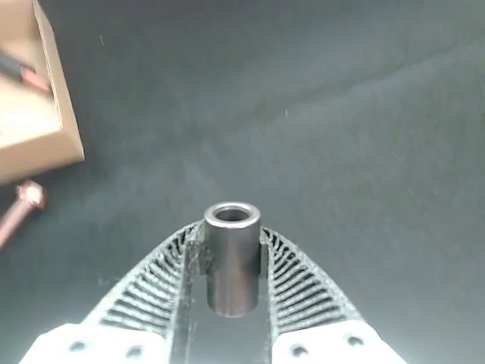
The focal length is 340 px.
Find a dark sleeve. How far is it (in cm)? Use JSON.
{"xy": [233, 258], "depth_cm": 11.4}
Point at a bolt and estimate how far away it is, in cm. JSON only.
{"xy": [19, 208], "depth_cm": 25.2}
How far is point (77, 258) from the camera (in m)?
0.247
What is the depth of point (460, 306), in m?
0.233
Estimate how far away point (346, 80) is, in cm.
32.2
